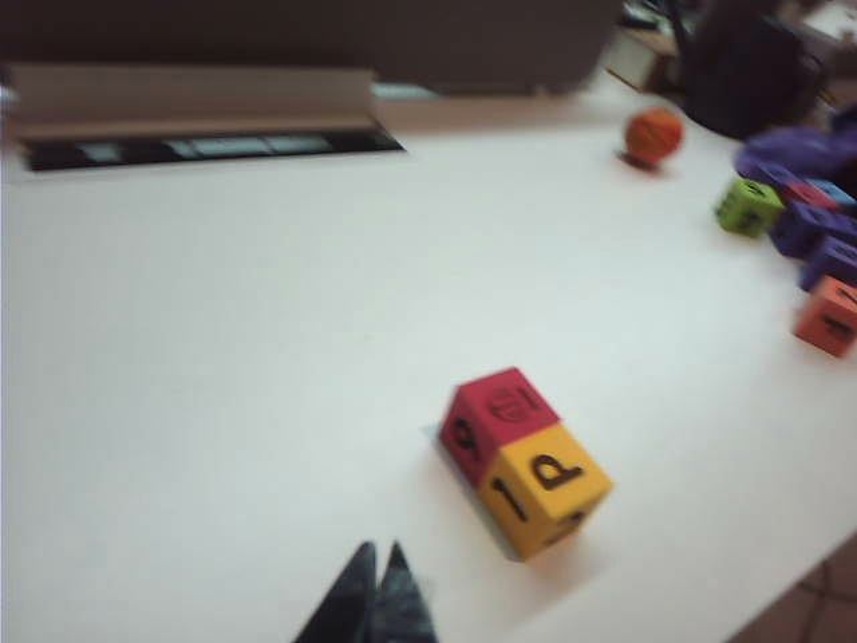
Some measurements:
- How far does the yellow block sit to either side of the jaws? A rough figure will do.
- right by 7 cm
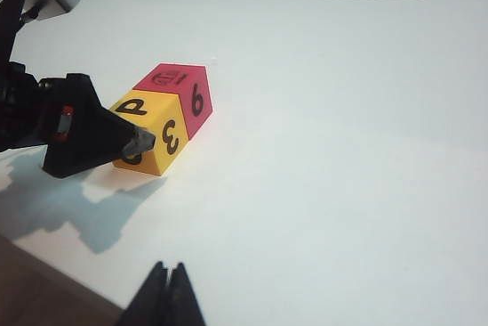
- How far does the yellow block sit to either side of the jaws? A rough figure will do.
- left by 4 cm
